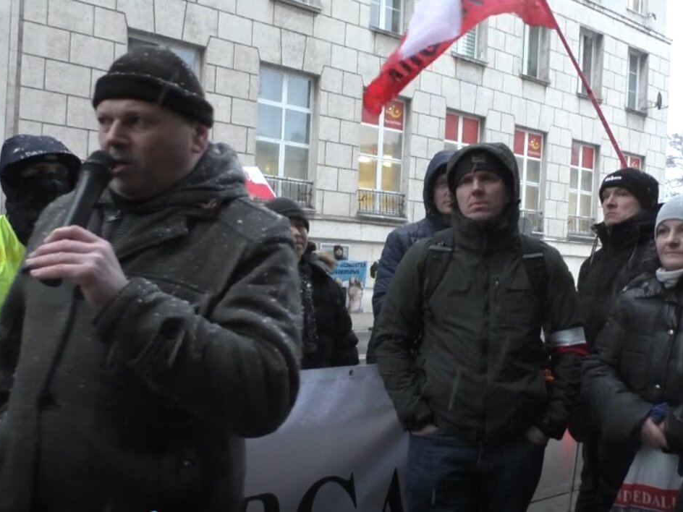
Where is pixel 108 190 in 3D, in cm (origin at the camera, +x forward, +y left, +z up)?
(206, 51, 14)

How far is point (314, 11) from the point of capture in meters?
18.7

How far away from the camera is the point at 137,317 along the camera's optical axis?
1721mm

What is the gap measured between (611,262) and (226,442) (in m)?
3.11

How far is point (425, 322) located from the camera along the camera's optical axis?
3824 millimetres

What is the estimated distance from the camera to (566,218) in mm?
25365

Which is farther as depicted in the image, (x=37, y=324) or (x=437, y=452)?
(x=437, y=452)

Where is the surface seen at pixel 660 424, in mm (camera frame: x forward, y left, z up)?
(3438, -1183, -624)

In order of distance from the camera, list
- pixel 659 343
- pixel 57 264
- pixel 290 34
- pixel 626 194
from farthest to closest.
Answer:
pixel 290 34
pixel 626 194
pixel 659 343
pixel 57 264

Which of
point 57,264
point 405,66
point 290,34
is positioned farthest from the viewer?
point 290,34

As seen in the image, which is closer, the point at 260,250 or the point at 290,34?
the point at 260,250

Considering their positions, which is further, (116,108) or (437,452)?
(437,452)

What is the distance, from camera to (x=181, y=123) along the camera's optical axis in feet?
6.52

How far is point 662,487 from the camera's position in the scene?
3511 mm

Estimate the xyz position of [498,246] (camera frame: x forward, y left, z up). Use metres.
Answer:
(3.77, -0.64, 0.04)

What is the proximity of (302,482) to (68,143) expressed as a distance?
39.4 feet

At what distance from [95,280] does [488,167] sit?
2.43 meters

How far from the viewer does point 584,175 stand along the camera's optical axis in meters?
26.1

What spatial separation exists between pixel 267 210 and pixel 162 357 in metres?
0.47

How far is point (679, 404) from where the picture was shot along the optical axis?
349cm

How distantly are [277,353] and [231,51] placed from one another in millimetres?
16072

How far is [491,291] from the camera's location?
366 centimetres

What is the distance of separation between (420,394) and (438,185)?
63.1 inches
